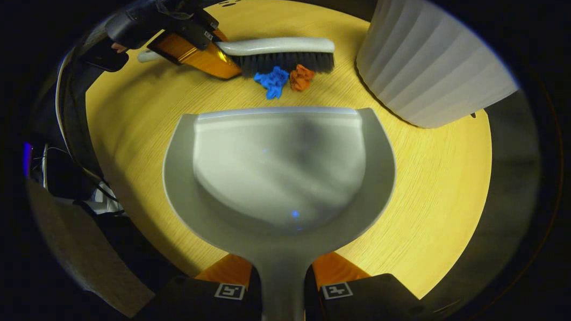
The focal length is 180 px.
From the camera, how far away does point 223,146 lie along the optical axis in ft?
0.567

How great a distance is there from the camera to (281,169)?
0.169m

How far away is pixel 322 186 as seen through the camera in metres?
0.163

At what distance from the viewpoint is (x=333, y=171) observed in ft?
0.545

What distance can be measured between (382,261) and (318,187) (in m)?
0.145

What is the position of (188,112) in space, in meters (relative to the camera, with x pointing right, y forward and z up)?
(-0.129, 0.197, 0.075)

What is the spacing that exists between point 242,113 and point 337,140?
0.105 metres

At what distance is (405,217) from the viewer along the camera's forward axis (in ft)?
0.552

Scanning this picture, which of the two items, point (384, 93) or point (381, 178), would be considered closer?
point (381, 178)

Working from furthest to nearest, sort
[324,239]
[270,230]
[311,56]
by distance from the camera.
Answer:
1. [311,56]
2. [270,230]
3. [324,239]

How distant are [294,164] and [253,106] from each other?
98 mm

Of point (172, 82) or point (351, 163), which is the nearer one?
point (351, 163)

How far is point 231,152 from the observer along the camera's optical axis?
0.563 ft

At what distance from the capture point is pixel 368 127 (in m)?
0.165

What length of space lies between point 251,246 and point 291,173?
0.281 feet

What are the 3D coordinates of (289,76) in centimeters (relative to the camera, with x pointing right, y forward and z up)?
(0.6, 19.6, 12.3)

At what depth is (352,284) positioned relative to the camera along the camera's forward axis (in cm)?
6.2

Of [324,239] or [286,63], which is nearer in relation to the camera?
[324,239]

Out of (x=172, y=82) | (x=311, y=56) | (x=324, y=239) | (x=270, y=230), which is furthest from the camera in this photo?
(x=172, y=82)

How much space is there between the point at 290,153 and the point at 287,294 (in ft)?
0.457

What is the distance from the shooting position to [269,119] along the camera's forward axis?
0.176 m

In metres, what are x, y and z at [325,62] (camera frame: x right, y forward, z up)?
(0.053, 0.187, 0.146)

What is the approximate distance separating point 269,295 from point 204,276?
4.2 cm
